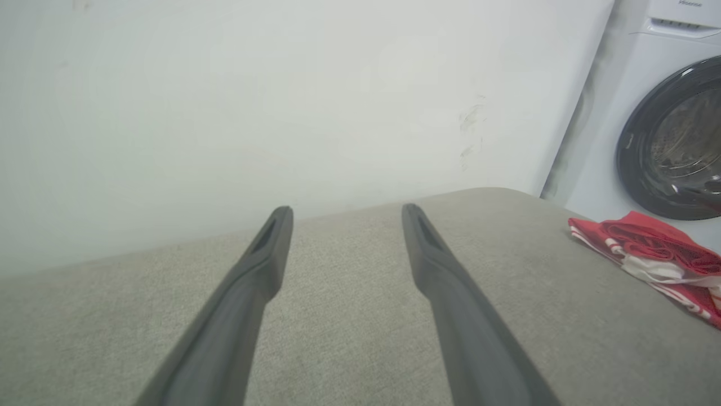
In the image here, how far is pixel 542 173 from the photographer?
99.5 cm

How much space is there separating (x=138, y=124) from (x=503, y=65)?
788 mm

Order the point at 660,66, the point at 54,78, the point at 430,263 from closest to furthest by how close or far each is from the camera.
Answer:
the point at 430,263
the point at 54,78
the point at 660,66

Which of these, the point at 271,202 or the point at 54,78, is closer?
the point at 54,78

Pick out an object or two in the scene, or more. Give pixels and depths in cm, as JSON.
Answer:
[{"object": "plain white wall", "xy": [282, 84], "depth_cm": 46.1}]

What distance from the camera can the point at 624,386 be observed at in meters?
0.188

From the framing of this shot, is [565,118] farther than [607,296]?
Yes

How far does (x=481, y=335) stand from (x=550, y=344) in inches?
8.65

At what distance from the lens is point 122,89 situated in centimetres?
36.2

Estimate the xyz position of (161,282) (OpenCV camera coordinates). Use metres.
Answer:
(-0.181, 0.082, 0.249)

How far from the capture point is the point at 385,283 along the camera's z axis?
0.264m

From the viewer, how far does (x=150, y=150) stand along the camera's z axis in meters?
0.405

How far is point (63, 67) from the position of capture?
1.063ft

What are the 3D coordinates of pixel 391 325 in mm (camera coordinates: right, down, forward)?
(27, 106, 221)

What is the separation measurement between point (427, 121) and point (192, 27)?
0.482 metres

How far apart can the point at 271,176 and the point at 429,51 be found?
0.417m

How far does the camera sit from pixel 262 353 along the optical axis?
7.46 inches

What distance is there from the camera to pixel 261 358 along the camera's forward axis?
18.6 centimetres
